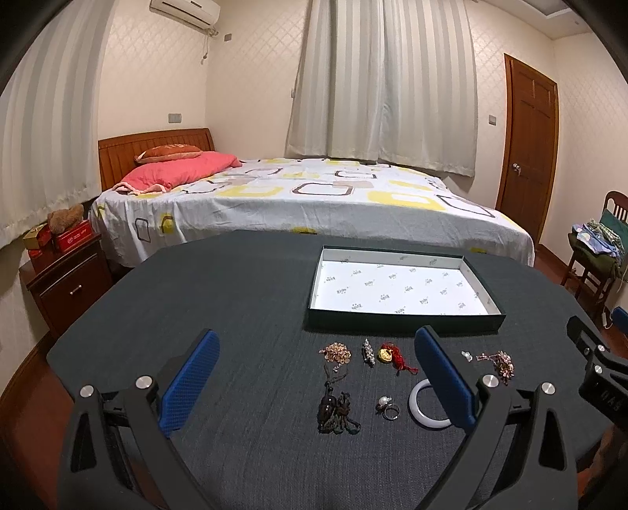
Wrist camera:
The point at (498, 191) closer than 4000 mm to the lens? yes
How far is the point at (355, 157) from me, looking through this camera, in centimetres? Close to 182.4 cm.
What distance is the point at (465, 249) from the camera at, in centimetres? Maybe 63.5 cm.
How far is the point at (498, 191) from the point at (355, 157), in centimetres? Roughly 144.4 cm.
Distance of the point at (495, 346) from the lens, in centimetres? 28.3 cm or so.
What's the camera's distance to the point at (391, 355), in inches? 11.2 in.
